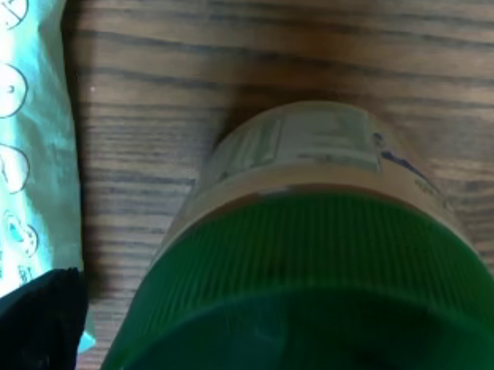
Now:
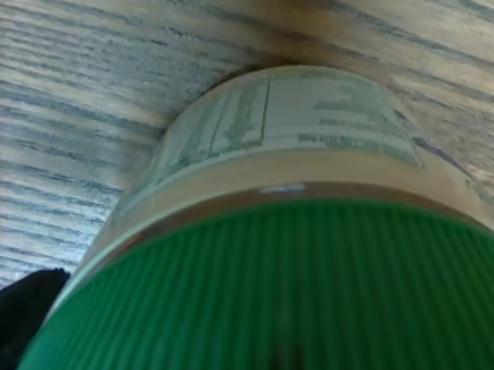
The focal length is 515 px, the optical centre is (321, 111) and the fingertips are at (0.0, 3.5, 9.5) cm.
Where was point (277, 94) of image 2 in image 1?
[288, 125]
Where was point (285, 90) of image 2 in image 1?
[294, 123]
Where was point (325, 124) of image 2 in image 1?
[317, 146]
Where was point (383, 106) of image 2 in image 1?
[365, 130]
